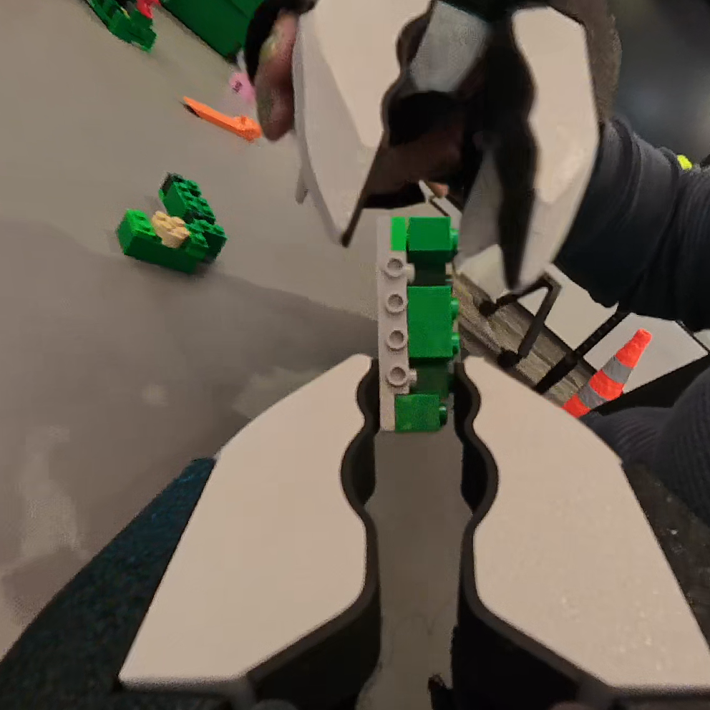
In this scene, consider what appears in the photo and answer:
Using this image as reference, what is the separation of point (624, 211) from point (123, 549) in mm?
338

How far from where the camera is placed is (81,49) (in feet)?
1.391

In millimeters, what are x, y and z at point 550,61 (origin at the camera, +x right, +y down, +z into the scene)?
(56, -81, 165)

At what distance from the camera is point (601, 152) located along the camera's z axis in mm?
309

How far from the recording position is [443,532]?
9.94 inches

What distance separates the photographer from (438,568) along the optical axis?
0.231 m

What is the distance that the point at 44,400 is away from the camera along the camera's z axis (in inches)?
7.01

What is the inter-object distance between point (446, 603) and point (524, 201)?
0.506 ft

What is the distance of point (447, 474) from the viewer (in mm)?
298

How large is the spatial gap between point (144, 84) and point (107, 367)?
32.6 cm

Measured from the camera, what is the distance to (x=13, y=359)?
0.603 feet

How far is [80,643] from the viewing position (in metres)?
0.068

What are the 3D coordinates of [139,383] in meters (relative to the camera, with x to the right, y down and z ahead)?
(-0.072, 0.012, 0.208)

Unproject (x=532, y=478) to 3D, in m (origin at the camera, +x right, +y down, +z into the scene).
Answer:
(0.028, 0.020, 0.087)

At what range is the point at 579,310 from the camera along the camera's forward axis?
439.2cm
